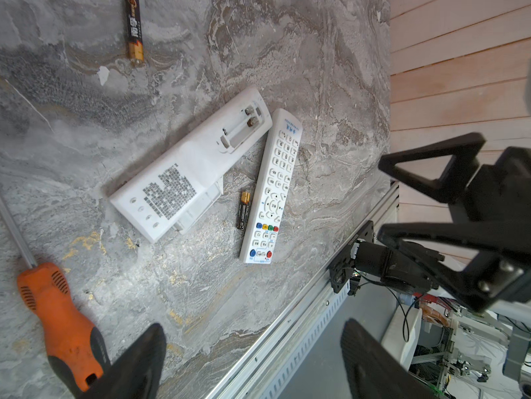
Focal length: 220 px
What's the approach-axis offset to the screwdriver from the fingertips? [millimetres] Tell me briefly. 38 millimeters forward.
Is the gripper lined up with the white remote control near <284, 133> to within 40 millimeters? No
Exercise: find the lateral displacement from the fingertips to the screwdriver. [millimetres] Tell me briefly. 122 millimeters left, more or less.
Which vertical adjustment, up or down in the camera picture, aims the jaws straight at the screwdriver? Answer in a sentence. Move down in the image.
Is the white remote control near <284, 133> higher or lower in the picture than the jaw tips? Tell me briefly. The white remote control near <284, 133> is higher in the picture.
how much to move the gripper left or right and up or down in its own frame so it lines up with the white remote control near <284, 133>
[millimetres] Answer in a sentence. It's 43 millimeters right and 38 millimeters up.
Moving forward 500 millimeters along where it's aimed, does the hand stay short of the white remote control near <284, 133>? No
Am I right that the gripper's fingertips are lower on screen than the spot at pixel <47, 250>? Yes.
